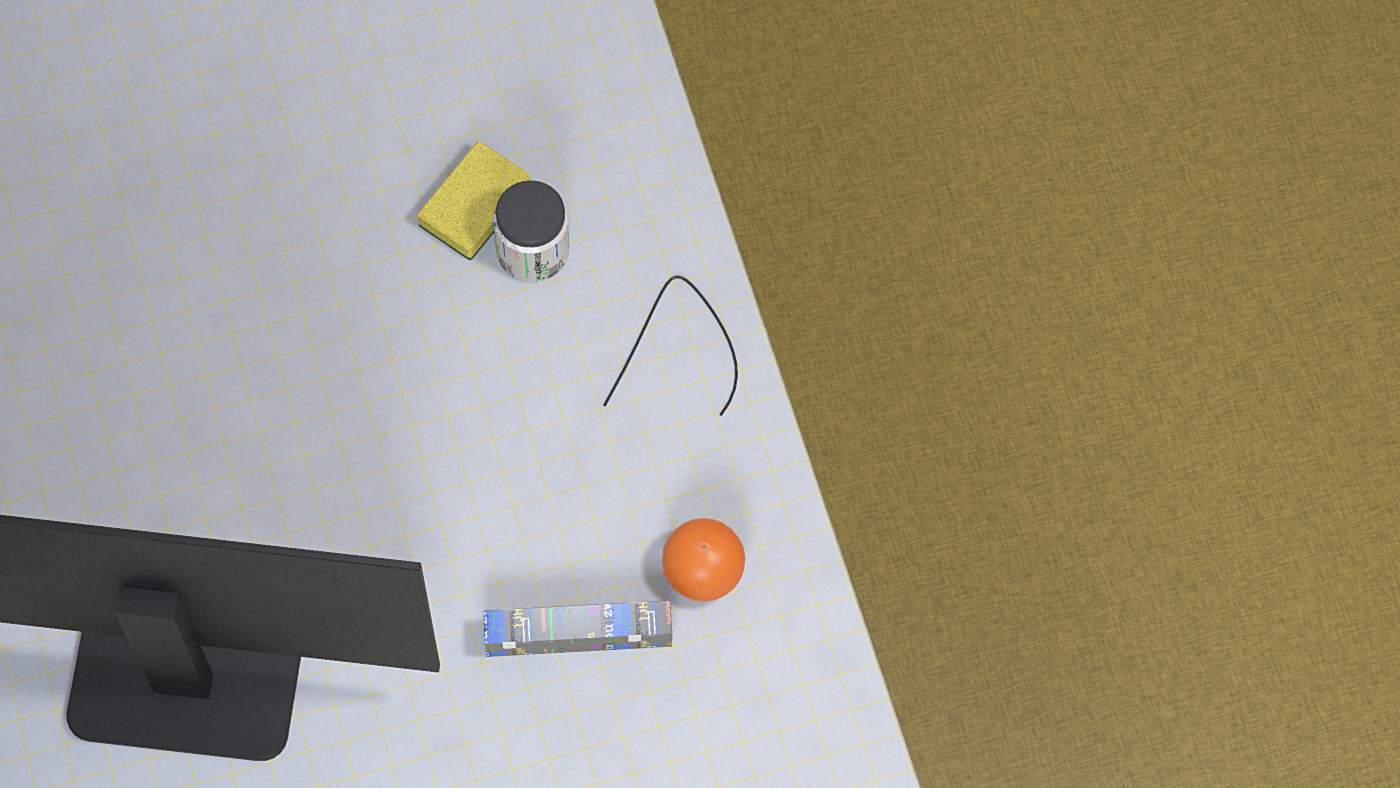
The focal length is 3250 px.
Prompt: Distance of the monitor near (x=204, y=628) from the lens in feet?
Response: 10.1 ft

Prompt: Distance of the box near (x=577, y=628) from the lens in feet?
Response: 10.5 ft

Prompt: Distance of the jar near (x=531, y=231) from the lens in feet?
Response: 10.8 ft

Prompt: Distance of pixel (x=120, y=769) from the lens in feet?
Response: 10.5 ft

